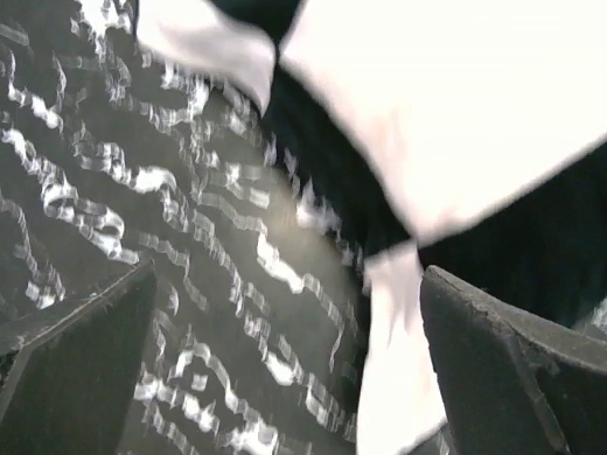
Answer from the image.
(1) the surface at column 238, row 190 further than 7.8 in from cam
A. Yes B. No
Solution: A.
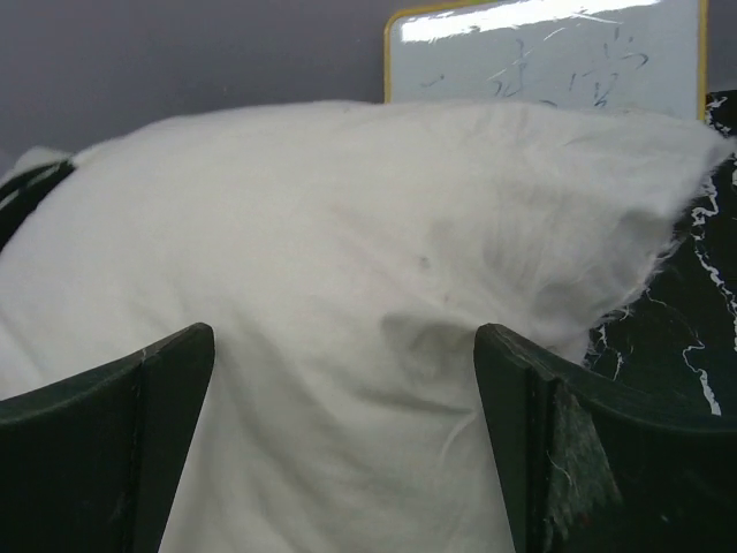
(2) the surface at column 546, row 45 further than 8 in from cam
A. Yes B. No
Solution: A.
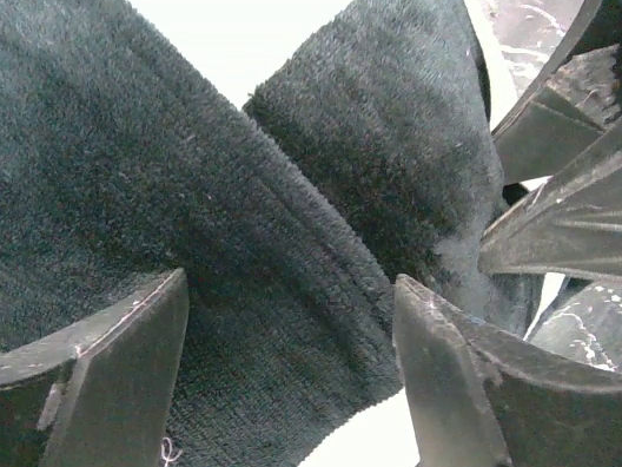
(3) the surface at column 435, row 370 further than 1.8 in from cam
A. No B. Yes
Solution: B.
